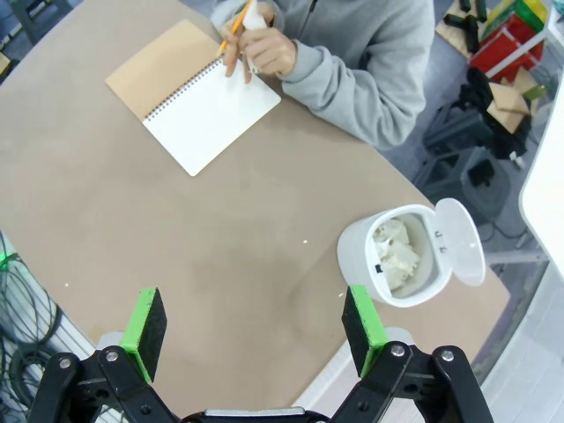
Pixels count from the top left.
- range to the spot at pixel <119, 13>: 54 cm
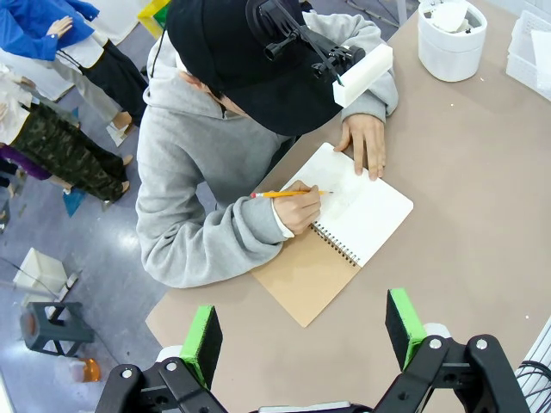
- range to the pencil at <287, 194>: 49 cm
